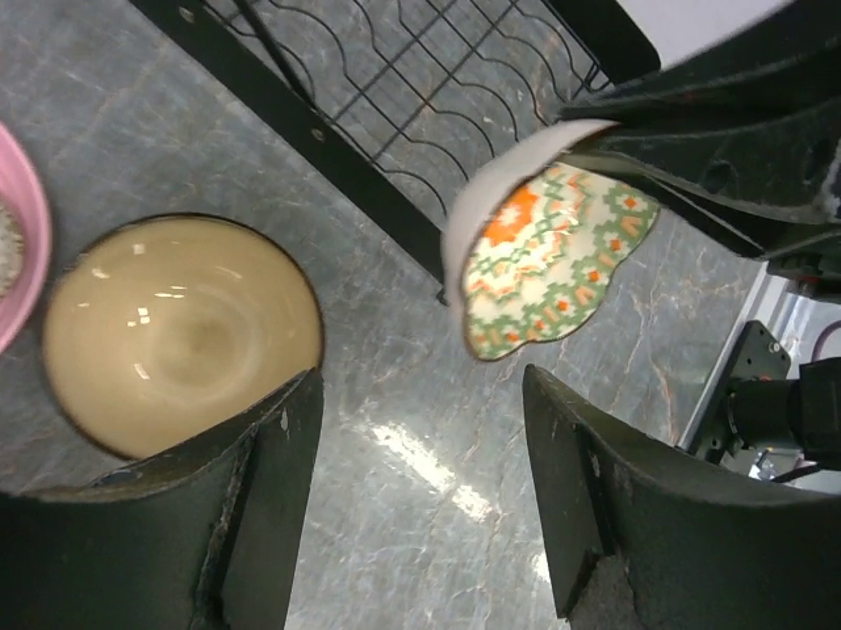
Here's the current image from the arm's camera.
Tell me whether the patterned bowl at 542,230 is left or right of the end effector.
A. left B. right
B
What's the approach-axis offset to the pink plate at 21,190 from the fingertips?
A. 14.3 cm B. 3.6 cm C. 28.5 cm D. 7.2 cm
A
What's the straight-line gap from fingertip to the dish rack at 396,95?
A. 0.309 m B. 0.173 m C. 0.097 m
A
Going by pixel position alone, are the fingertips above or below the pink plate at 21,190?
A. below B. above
A
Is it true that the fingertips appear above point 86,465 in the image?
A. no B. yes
B
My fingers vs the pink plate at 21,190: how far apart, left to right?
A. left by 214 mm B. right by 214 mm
A
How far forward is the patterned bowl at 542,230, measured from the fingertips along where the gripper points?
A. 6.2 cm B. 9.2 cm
B
